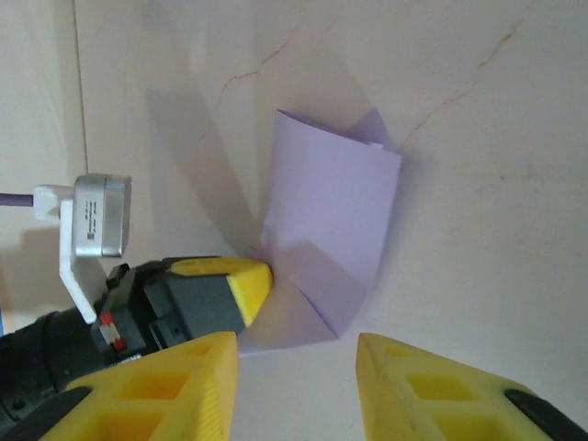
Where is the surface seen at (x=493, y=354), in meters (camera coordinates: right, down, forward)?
(0.082, 0.054, 0.146)

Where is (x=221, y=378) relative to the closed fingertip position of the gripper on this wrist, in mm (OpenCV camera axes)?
(-17, 1, -16)

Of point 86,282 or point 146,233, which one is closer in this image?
point 86,282

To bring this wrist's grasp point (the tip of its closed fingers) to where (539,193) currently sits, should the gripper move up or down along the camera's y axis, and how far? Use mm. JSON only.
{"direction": "up", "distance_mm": 43}

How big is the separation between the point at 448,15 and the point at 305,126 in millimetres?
90

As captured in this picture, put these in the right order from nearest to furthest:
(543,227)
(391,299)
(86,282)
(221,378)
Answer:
(221,378)
(543,227)
(391,299)
(86,282)

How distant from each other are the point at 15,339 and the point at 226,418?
0.18 m

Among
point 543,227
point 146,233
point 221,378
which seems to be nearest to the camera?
point 221,378

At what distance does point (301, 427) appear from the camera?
242 millimetres

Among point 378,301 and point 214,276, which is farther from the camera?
point 214,276

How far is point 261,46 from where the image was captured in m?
0.23

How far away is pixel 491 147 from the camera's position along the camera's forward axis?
5.46 inches

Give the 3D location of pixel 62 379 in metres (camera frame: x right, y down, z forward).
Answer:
(-0.123, 0.085, 0.191)

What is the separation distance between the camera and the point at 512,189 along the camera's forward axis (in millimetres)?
135

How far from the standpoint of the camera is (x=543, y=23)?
123mm

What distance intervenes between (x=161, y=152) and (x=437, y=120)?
28.7 centimetres

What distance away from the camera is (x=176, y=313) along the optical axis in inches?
8.01

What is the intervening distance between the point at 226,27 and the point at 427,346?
9.63 inches

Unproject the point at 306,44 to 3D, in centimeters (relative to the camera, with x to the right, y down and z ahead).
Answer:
(0.8, -10.0, 20.3)

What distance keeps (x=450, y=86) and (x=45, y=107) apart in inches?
25.34

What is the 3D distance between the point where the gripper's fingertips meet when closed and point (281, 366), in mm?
173

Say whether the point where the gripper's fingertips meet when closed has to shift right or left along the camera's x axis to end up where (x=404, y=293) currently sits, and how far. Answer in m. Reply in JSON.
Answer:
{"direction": "right", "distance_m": 0.053}

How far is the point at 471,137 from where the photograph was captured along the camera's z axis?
5.65 inches

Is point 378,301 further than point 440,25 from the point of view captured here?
Yes

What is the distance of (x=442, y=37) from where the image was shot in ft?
0.48

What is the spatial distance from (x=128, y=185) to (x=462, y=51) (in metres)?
0.17

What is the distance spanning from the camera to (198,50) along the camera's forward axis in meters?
0.29
